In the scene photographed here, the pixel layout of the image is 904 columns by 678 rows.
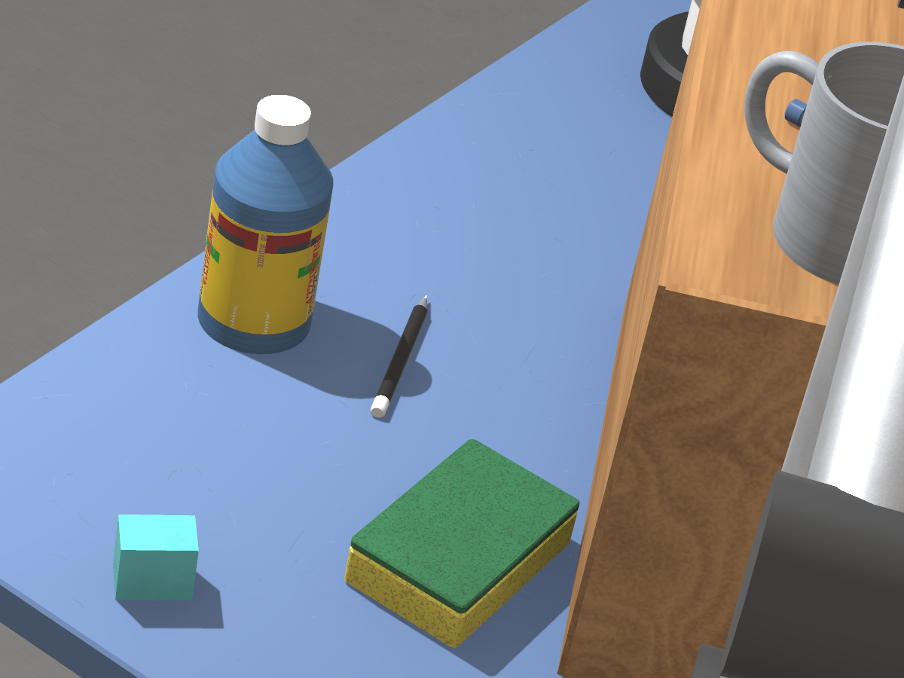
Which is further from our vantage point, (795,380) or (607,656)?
(607,656)

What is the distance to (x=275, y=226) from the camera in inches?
58.56

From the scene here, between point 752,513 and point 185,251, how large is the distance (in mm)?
1773

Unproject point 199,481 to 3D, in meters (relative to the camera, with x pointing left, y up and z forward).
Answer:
(0.138, -0.078, 1.453)

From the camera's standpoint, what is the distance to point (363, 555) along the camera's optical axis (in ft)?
4.566

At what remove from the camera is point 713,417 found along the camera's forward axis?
4.136 ft

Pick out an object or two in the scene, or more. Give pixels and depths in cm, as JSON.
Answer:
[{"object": "mug", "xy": [827, 146], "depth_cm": 121.3}, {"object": "bottle", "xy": [266, 233], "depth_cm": 149.0}]

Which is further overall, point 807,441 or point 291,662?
point 291,662

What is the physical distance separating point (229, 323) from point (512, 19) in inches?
79.13

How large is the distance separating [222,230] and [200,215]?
1563 mm

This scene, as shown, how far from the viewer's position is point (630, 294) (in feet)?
5.186

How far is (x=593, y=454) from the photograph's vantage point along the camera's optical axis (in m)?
1.523

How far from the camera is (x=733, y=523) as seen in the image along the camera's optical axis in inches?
51.10

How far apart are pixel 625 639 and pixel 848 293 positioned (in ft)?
1.099

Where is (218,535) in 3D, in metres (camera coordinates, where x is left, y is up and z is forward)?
(0.125, -0.105, 1.422)

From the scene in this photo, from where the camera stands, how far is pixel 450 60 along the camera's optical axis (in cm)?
339.0

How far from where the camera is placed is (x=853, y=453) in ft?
2.758

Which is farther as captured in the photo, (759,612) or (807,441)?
(807,441)
